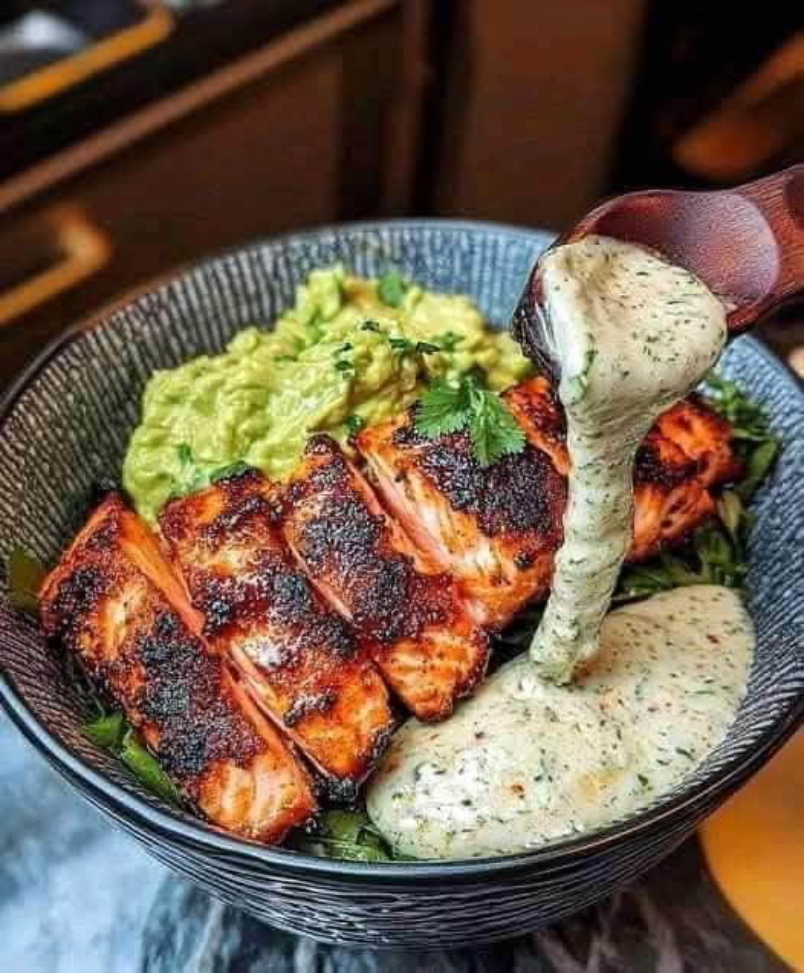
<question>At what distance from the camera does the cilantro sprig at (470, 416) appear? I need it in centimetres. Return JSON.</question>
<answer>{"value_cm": 48.2}</answer>
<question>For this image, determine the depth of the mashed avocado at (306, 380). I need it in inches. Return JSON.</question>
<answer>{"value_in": 19.7}</answer>
